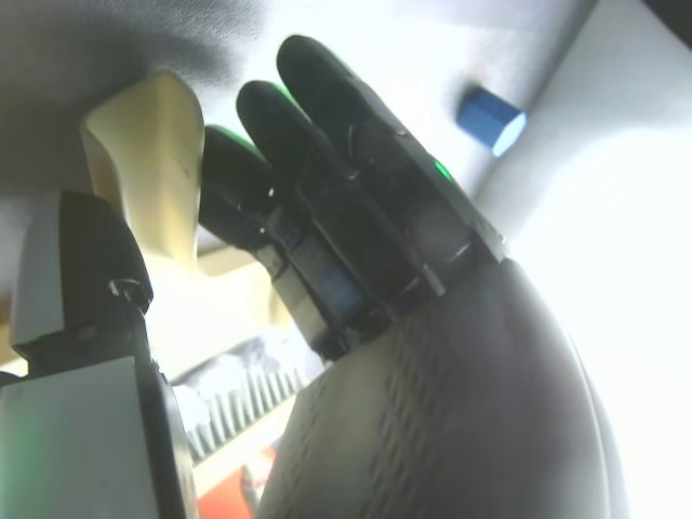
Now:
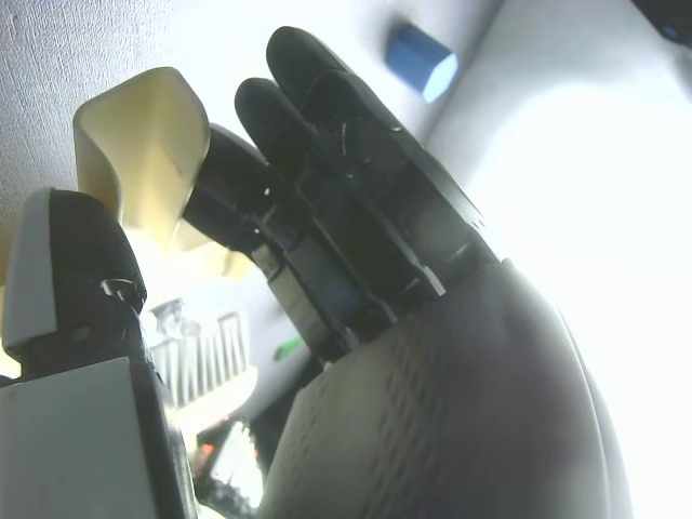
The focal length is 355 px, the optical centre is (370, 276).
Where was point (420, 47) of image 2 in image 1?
[490, 108]
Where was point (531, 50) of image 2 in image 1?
[593, 101]
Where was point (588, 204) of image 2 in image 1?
[658, 248]
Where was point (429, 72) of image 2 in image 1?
[500, 131]
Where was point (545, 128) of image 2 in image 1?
[609, 173]
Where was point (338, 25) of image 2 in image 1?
[420, 96]
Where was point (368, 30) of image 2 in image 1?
[444, 97]
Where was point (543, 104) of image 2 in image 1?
[606, 150]
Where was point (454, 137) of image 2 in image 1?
[513, 182]
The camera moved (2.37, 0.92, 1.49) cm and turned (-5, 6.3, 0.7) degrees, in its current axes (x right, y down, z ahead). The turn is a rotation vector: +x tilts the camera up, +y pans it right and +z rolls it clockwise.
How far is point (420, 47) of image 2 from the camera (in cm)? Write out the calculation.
Same point in image 1: (490, 108)
Lens distortion: small
Corrected for the turn = (490, 108) rotated by (5, -6.3, -0.7) degrees = (450, 73)
Shift in x = 450 - 420 = 30 px
Pixels from centre = 450 - 370 = 80 px
Depth = (focal length * move right - pixels from centre * move ahead) / shift = (355 * 2.37 - 80 * 1.49) / 30 = (841.35 - 119.2) / 30 = 722.15 / 30 = 24.1 cm
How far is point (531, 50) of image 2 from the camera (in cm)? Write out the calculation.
Same point in image 1: (593, 101)
Lens distortion: small
Corrected for the turn = (593, 101) rotated by (5, -6.3, -0.7) degrees = (548, 70)
Shift in y = 70 - 50 = 20 px
Pixels from centre = 70 - 276 = -206 px
Depth = (focal length * move down - pixels from centre * move ahead) / shift = (355 * 0.92 - (-206) * 1.49) / 20 = (326.6 - (-306.94)) / 20 = 633.54 / 20 = 31.7 cm
